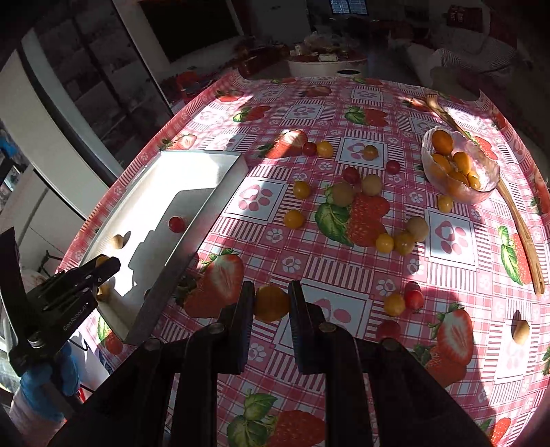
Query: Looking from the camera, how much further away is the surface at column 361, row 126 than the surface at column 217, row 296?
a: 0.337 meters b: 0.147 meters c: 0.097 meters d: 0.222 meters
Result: c
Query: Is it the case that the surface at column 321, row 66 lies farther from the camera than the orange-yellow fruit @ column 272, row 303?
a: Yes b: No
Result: a
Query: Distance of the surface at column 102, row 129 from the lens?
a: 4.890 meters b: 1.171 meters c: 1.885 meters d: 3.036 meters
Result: b
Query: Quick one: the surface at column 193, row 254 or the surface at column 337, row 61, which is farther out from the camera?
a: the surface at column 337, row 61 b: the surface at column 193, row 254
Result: a
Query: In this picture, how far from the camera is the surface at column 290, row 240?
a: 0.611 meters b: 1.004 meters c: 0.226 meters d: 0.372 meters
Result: c
